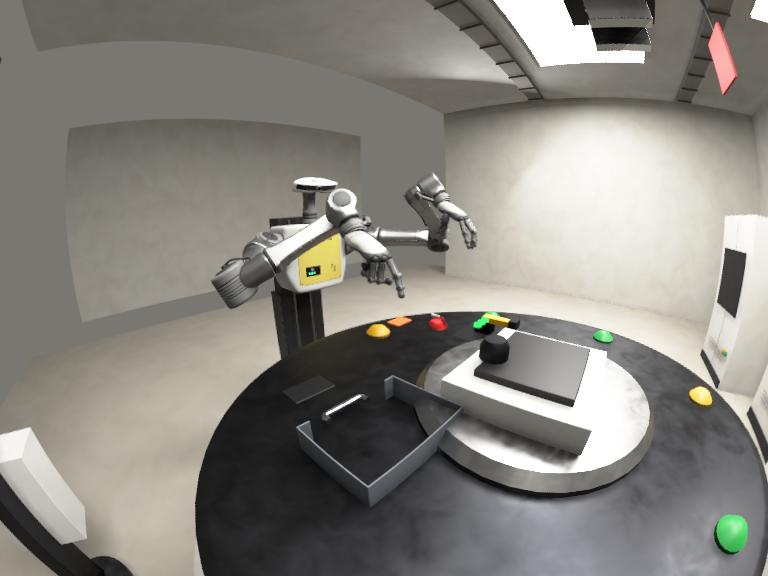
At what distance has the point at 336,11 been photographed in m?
1.906

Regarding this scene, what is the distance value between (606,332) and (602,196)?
167.19 inches

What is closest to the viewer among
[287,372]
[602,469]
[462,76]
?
[602,469]

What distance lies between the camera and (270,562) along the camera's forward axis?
0.208 metres

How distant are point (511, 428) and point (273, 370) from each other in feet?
1.747

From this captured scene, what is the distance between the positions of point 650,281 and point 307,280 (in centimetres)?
489.5

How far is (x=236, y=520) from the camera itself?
0.844ft

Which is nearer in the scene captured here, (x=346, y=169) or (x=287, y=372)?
(x=287, y=372)

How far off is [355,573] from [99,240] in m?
5.788

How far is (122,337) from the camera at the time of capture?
2.755 metres

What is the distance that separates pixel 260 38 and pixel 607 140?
16.340 feet

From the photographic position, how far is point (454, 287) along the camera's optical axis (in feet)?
16.341

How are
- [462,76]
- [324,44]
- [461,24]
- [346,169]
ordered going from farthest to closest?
[346,169], [462,76], [324,44], [461,24]

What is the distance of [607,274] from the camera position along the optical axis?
12.249 feet

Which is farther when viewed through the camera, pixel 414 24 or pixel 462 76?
pixel 462 76

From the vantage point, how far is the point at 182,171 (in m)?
4.170

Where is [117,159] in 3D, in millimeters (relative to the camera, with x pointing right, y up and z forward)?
(-4577, 2207, 3187)

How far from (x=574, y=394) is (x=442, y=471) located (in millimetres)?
230

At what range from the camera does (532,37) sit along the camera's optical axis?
80.19 inches

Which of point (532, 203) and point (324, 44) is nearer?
point (324, 44)

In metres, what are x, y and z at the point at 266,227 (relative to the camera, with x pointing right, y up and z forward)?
(-2.454, 1.264, 5.693)

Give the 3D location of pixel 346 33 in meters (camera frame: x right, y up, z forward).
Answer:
(-0.410, 2.785, 2.333)

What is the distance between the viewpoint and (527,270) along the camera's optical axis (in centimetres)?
474.1
